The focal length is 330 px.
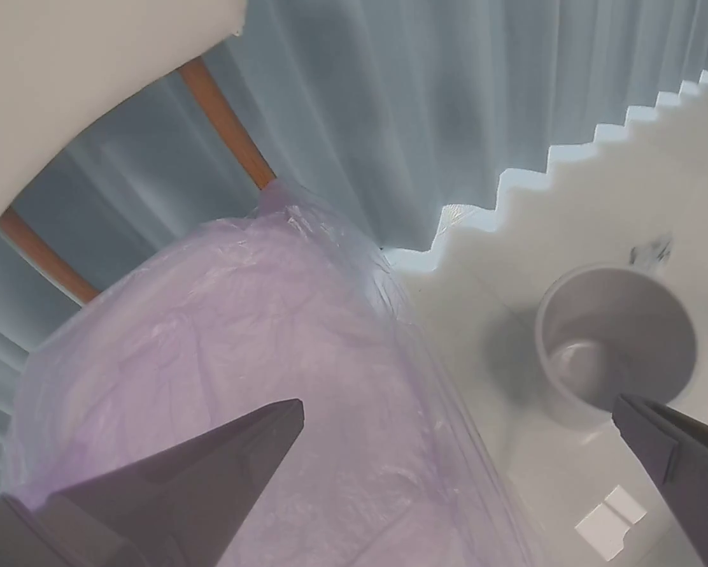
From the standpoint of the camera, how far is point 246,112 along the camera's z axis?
1.427 ft

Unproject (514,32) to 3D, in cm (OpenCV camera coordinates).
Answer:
(31.3, -53.6, 52.3)

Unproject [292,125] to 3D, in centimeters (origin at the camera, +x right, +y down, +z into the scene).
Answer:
(-10.9, -24.9, 50.9)

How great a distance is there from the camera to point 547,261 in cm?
69.6

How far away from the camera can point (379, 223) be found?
0.785m

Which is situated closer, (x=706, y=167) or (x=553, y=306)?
(x=553, y=306)

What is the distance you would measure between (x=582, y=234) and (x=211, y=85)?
2.688ft

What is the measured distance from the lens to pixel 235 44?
0.371 m

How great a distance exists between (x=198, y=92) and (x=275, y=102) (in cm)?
17.1

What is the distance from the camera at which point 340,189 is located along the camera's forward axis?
67.7 centimetres

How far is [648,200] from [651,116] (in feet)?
1.651

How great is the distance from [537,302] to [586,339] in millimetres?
145

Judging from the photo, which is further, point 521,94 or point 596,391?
point 521,94

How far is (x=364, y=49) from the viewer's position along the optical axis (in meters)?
0.417

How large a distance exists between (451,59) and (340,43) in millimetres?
230

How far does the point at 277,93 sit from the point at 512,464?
73.2 cm

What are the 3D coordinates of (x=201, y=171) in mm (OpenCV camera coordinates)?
(-250, -169, 509)

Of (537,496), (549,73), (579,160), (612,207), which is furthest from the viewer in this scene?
(579,160)

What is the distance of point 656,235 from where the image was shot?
0.586 m

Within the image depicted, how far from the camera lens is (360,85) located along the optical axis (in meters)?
0.473

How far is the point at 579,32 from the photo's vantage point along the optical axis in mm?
527

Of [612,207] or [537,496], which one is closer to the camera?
[537,496]

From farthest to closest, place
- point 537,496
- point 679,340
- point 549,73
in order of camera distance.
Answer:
point 549,73
point 537,496
point 679,340
